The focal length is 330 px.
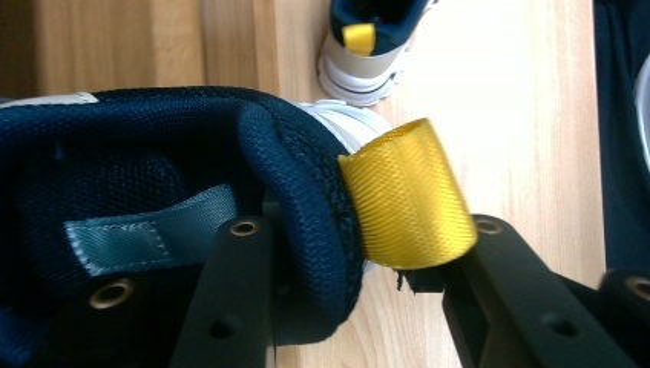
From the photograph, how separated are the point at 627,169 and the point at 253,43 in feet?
1.422

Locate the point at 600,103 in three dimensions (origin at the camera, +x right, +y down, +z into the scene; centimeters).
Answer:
(31.4, -9.2, 37.7)

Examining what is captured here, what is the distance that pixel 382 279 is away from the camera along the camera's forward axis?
0.340 m

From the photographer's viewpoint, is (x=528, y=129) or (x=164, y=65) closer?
(x=164, y=65)

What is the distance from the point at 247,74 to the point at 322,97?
3.25 inches

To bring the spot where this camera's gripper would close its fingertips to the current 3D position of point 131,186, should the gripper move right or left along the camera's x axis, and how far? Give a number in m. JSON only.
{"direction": "left", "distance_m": 0.063}

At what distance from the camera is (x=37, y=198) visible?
0.088m

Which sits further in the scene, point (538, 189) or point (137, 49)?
point (538, 189)

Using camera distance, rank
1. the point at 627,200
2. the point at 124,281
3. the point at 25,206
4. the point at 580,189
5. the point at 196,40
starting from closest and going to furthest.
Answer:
the point at 124,281 < the point at 25,206 < the point at 196,40 < the point at 580,189 < the point at 627,200

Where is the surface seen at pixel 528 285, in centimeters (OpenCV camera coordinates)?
(3.7, 1.9, 6.0)

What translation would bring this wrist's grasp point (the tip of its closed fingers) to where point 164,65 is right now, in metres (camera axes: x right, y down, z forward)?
(-0.087, -0.065, 0.046)

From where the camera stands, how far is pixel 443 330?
0.335 m

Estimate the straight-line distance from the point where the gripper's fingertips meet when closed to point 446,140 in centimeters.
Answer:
25.3

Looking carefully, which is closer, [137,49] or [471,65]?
[137,49]

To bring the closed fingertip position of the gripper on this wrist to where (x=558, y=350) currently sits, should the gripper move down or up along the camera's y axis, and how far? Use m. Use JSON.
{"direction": "down", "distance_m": 0.017}

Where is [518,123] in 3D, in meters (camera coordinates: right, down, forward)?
(0.192, -0.060, 0.328)

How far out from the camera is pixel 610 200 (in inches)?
14.56

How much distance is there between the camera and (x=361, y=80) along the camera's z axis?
297 millimetres

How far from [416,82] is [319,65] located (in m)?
0.099

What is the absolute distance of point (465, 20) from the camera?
0.330m

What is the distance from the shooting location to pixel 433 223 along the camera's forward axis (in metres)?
0.071

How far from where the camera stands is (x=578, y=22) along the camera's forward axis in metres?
0.322

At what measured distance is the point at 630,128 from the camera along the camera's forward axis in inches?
14.39

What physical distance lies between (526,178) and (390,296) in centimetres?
18.0

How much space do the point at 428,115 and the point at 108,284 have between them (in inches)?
12.62

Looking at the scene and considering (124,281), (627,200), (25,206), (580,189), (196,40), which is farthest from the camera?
(627,200)

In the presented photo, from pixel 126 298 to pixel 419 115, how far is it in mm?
318
